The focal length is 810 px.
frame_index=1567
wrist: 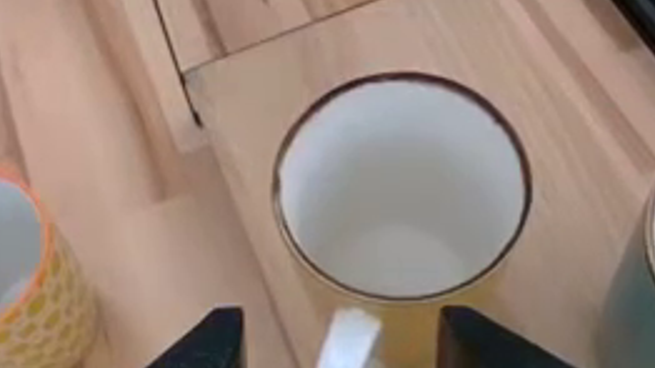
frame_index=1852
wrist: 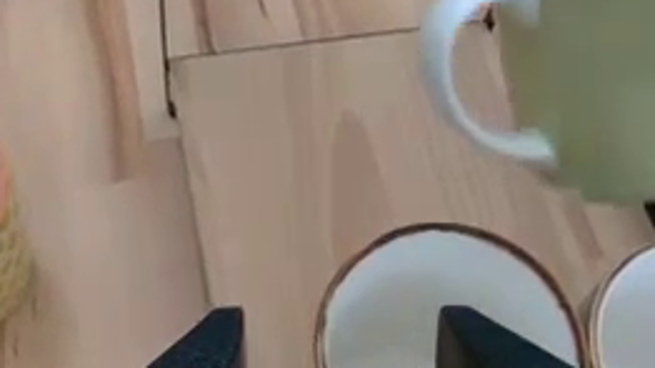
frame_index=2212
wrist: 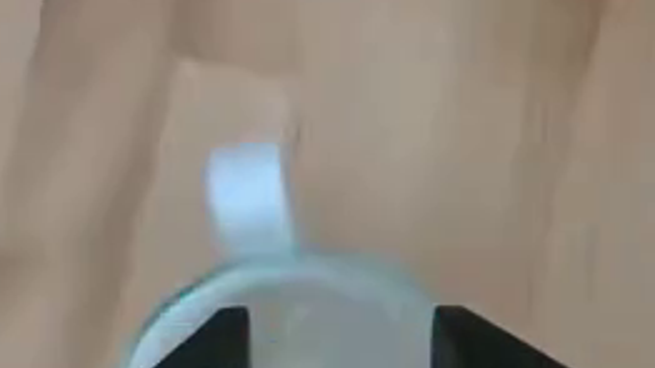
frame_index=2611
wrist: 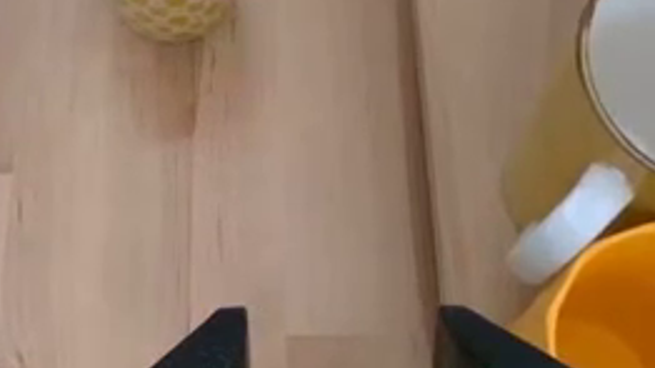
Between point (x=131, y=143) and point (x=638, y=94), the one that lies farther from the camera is point (x=131, y=143).
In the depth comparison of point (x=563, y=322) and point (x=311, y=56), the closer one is point (x=563, y=322).
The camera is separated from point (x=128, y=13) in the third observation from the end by 54.3 centimeters.
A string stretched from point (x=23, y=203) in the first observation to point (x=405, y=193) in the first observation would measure 18.7 centimeters.
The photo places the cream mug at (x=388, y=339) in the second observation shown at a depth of 28.1 centimeters.
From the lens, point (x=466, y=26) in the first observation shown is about 47.6 centimeters away.
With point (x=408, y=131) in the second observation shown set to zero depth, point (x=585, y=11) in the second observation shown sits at -20.4 centimeters.
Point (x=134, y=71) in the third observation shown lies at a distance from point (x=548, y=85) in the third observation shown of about 13.9 centimeters.
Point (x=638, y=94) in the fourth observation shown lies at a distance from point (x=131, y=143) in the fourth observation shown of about 25.2 centimeters.
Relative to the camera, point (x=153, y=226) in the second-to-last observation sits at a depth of 27.2 centimeters.
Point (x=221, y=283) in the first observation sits 45.6 centimeters from the camera.
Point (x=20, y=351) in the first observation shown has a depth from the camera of 37.3 centimeters.
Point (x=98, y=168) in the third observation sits 27.3 centimeters from the camera.
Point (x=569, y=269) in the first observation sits 40.0 centimeters from the camera.
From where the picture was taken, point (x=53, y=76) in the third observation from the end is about 51.0 centimeters away.
